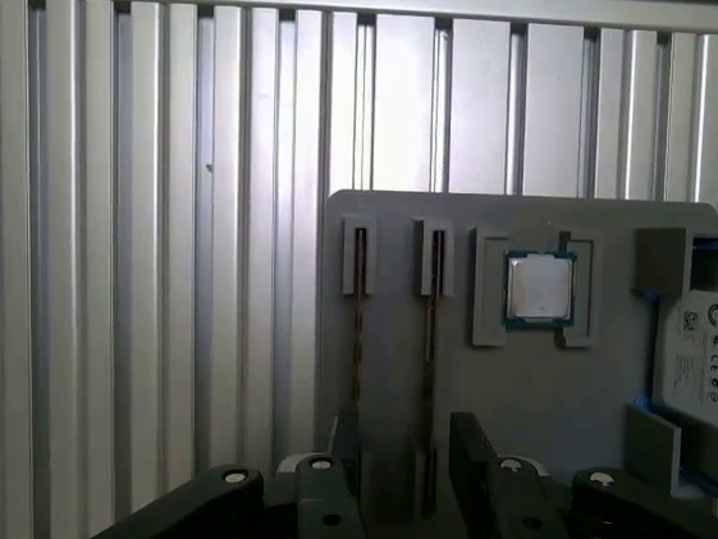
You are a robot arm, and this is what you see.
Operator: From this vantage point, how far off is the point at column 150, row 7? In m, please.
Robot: That's 0.247 m.
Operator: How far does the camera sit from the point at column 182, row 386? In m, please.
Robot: It's 0.257 m away.
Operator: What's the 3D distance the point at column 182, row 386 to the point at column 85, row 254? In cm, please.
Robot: Best guess: 8.1 cm.
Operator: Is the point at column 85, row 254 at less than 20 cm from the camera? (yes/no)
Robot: no
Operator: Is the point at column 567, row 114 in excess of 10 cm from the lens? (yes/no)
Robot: yes
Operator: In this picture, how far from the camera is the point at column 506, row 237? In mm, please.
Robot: It's about 245 mm away.
